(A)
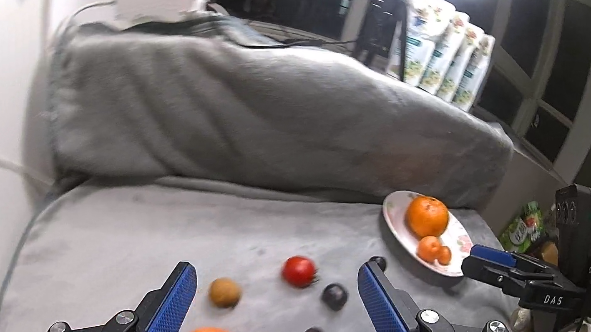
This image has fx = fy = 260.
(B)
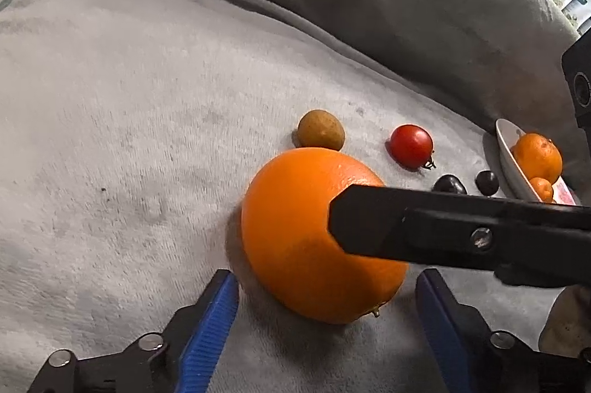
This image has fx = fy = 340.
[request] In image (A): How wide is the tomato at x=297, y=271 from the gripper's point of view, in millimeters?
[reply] 37 mm
